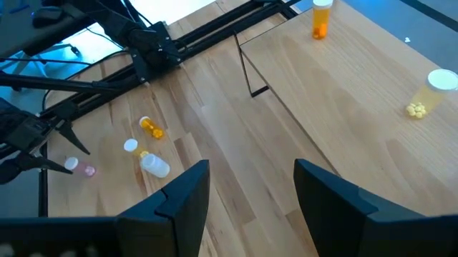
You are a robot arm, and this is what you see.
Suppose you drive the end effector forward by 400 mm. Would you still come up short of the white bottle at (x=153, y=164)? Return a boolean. false
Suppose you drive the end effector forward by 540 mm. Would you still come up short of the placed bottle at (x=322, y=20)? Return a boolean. false
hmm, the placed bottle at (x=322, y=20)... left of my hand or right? right
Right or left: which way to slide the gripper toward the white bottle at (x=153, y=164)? left
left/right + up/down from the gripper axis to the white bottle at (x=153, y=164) 164 mm left, 164 mm down
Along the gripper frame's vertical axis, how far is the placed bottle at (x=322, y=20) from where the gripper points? 87 mm up
